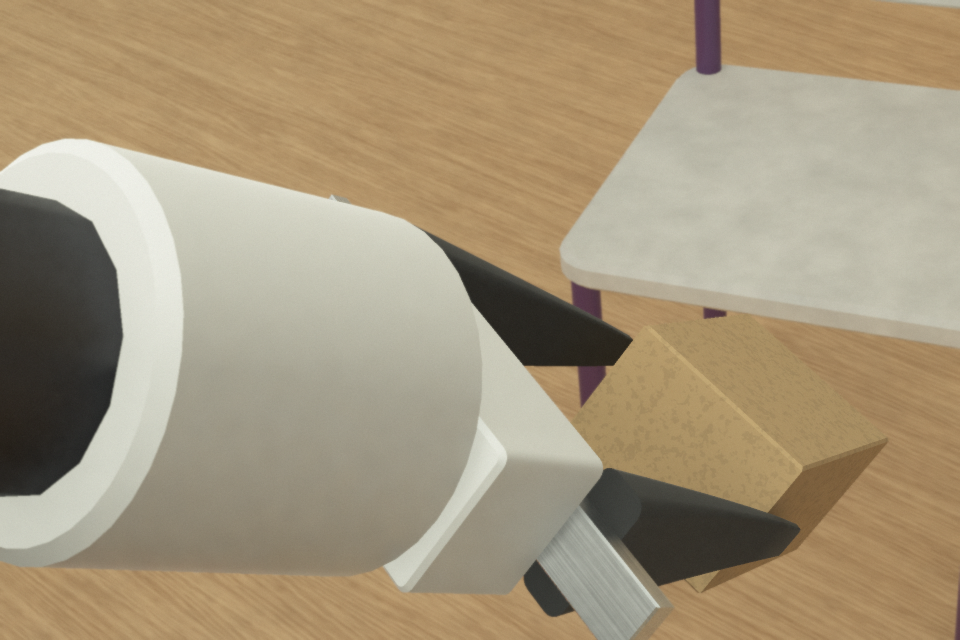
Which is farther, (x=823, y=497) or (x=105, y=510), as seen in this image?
(x=823, y=497)

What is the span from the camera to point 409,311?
1.109 feet

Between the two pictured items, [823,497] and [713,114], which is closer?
[823,497]

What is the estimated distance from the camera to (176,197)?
1.009ft

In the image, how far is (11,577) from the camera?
212.2cm

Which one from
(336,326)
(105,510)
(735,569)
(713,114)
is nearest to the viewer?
(105,510)

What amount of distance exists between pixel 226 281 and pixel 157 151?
8.801 ft

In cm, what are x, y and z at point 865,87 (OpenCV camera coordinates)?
(40.6, -24.5, 193.7)

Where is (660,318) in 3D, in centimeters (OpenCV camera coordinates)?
(23.8, -0.2, 242.5)

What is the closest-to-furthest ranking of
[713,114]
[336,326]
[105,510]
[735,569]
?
[105,510] < [336,326] < [735,569] < [713,114]

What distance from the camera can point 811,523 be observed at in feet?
1.62

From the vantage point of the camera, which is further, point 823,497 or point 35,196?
point 823,497

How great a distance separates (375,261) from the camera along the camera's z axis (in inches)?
13.32

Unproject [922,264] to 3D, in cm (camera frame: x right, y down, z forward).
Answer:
(39.9, -5.0, 165.8)

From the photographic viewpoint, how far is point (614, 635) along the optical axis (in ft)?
1.20

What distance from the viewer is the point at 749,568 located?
1.549ft

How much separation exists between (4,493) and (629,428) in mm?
188

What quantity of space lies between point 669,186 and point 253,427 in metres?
1.53

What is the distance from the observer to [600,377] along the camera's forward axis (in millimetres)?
1796

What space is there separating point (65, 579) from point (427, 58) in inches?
51.35

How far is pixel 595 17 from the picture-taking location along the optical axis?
3.18 m

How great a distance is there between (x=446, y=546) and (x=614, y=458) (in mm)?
108

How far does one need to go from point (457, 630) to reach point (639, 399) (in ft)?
5.13
